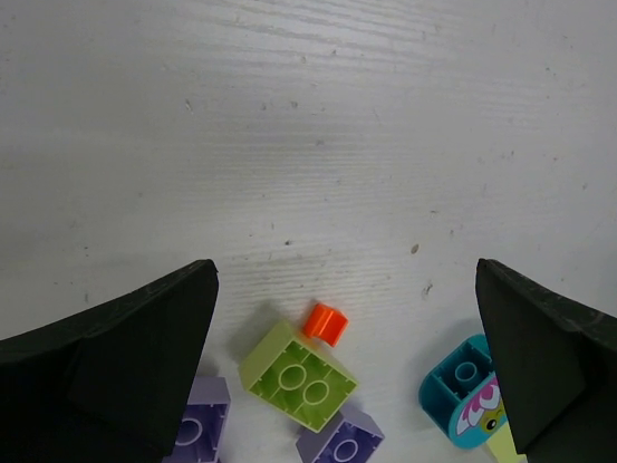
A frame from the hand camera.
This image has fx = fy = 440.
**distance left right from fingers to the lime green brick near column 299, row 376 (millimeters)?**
22 millimeters to the left to line up with the lime green brick near column 299, row 376.

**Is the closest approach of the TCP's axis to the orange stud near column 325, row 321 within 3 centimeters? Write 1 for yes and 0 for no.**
0

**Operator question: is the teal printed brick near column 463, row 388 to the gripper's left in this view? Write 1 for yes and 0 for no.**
0

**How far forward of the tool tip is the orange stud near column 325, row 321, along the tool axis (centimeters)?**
About 1.7 centimeters, forward only.

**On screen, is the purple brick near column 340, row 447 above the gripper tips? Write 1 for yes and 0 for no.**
0.

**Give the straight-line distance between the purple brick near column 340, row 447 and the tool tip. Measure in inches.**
5.0 inches, roughly.

